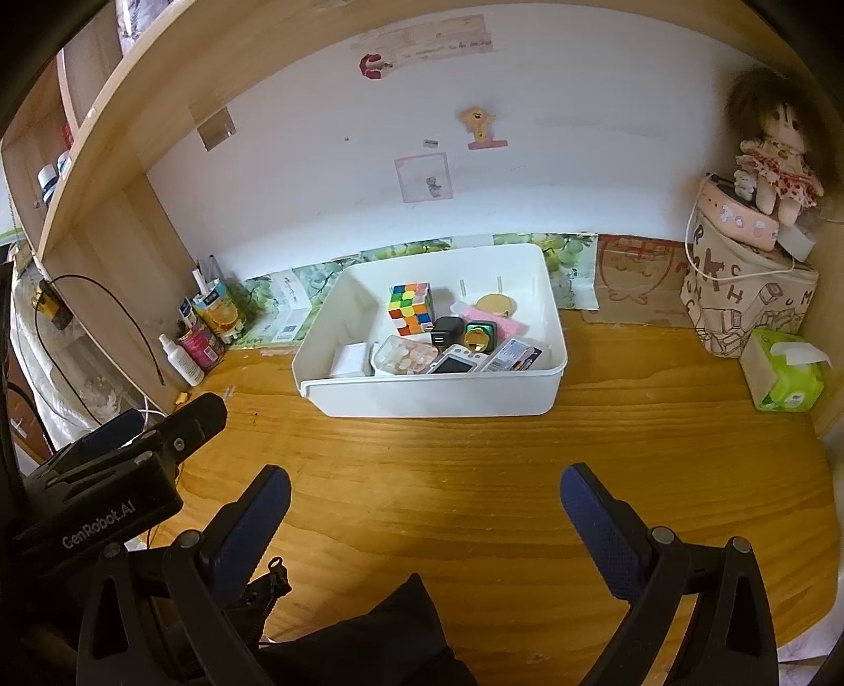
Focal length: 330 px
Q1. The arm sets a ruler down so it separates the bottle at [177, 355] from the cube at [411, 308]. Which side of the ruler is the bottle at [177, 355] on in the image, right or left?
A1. left

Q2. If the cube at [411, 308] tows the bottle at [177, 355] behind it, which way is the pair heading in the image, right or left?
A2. right

